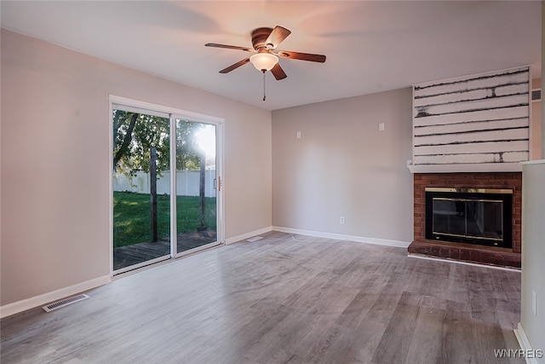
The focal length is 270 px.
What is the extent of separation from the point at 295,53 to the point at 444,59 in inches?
80.1

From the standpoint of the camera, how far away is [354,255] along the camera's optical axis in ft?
13.5

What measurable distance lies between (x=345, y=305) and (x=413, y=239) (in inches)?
95.1

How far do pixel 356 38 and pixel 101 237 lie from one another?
11.6ft

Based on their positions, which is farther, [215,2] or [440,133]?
[440,133]

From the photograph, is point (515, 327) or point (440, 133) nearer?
point (515, 327)

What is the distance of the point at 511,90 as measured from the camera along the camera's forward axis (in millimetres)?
3545

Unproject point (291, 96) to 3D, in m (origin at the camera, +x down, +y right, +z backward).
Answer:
(-1.51, 0.34, -4.79)

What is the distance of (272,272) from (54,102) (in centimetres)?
304

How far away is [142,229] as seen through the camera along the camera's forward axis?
3766mm

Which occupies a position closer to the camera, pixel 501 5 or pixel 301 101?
pixel 501 5

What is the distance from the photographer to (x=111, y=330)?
2189 millimetres

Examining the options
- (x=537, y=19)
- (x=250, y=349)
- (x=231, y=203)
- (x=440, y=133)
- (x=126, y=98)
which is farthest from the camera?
(x=231, y=203)

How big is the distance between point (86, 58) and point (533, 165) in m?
4.21

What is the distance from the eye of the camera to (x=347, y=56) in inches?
123

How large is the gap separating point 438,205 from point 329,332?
3011 millimetres

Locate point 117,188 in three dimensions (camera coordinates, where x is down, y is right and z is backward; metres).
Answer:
(0.08, -1.93, -3.36)

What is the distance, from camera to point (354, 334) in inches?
82.7

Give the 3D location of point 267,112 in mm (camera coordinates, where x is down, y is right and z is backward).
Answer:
(-1483, -101, -5812)

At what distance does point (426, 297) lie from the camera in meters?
2.70

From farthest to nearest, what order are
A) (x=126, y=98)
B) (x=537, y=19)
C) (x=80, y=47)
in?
(x=126, y=98), (x=80, y=47), (x=537, y=19)

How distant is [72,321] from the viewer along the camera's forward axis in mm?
2328

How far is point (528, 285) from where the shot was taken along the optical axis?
193 centimetres
